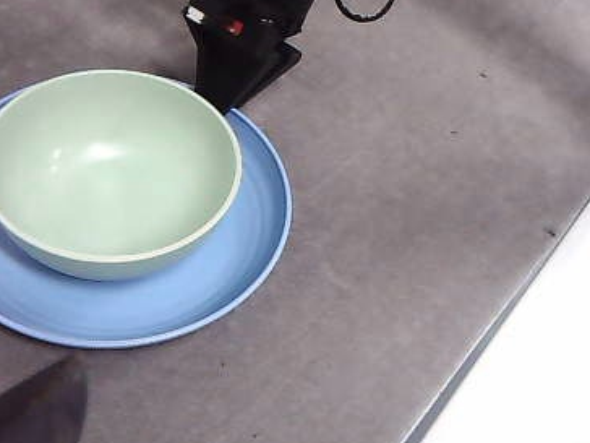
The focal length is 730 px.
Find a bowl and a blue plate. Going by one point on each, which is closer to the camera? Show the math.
Bowl: pixel (109, 169), depth ≈ 46.1 cm
Blue plate: pixel (51, 307), depth ≈ 39.8 cm
Comparison: 39.8 < 46.1
Closer: blue plate
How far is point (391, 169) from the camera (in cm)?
52.2
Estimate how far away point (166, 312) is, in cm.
41.2
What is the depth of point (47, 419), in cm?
10.8
